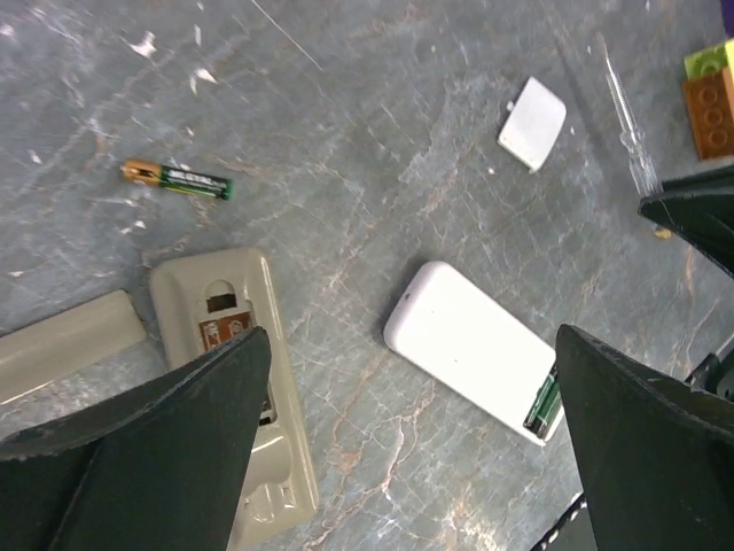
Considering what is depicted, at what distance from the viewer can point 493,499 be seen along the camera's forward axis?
0.30 metres

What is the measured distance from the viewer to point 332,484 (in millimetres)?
257

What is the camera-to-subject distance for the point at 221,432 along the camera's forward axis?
0.12m

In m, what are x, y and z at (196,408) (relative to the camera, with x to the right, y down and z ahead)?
(-0.034, 0.027, 0.103)

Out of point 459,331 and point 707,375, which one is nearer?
point 459,331

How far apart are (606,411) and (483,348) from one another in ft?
0.54

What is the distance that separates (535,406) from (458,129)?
169 mm

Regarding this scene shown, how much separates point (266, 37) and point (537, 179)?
0.571 ft

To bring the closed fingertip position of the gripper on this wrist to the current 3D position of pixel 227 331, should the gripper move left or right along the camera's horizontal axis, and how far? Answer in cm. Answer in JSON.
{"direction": "left", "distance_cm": 7.2}

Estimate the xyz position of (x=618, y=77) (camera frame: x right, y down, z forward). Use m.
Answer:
(0.174, -0.137, 0.326)

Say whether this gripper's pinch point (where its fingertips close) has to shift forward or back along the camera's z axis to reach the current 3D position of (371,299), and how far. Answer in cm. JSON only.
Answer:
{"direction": "forward", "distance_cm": 11.4}

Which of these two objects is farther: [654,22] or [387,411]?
[654,22]

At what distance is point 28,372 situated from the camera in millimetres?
206

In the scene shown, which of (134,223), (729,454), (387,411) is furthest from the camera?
(387,411)

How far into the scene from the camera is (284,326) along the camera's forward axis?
24.6 cm

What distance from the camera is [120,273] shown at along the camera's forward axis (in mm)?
220

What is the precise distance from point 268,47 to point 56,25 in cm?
8.3

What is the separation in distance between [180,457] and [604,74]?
1.131 ft

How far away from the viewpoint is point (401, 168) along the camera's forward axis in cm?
26.7

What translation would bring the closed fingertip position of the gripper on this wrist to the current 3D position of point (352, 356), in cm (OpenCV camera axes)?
(-2.0, 2.3, 11.1)

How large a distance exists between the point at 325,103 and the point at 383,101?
1.27 inches

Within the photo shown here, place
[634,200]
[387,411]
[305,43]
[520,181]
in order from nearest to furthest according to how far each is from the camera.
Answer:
[305,43]
[387,411]
[520,181]
[634,200]

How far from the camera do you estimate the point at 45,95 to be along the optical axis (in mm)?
208

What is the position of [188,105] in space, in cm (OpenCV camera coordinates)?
(-7.8, -7.5, 22.7)

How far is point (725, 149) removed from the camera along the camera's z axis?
34.7cm

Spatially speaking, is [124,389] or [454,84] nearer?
[124,389]

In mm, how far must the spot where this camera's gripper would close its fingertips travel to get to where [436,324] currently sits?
111
